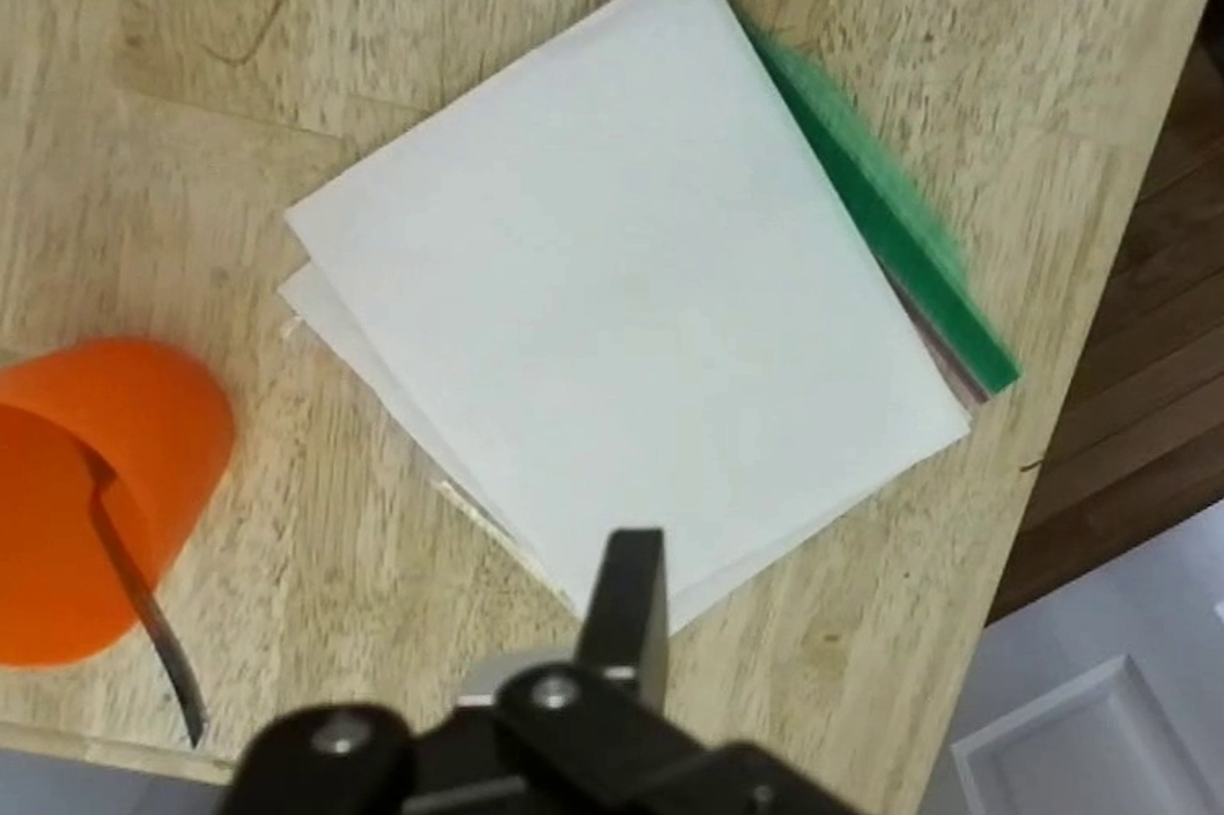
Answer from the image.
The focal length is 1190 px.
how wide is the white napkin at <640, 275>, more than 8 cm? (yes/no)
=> yes
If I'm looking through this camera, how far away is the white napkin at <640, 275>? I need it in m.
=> I'd say 0.361 m.
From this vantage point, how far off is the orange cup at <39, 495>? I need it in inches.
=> Roughly 12.2 in from the viewpoint.
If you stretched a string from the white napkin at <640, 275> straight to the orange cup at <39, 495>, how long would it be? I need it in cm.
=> Straight line: 17.1 cm.
